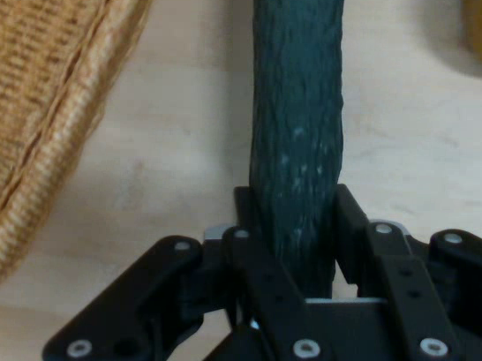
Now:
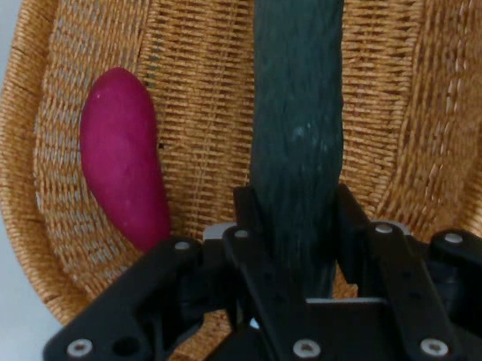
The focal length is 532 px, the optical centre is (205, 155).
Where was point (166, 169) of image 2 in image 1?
out of view
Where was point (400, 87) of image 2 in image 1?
[40, 98]
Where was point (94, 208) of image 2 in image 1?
out of view
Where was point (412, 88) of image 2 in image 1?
[53, 102]
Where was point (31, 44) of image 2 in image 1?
out of view
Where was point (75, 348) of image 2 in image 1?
on the gripper
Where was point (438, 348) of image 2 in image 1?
on the gripper
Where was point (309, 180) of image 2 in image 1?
moved
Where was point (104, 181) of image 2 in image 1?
out of view
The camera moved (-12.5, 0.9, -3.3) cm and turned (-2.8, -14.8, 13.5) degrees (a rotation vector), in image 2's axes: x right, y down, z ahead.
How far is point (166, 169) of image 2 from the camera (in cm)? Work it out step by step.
In image 1: out of view, so can't triangulate
Depth ~ 34.0 cm
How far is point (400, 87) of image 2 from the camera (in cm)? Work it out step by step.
In image 1: (40, 98)
Lens distortion: small
With the camera's turn undone = (40, 98) rotated by (2.8, 14.8, -13.5) degrees = (170, 98)
Parallax in x = 170 - 400 = -230 px
Pixels from centre = 170 - 205 = -35 px
Depth = (focal length * move right - pixels from centre * move ahead) / parallax = (532 * (-12.5) - (-35) * (-3.3)) / (-230) = (-6650 - 115.5) / (-230) = -6765.5 / (-230) = 29.4 cm
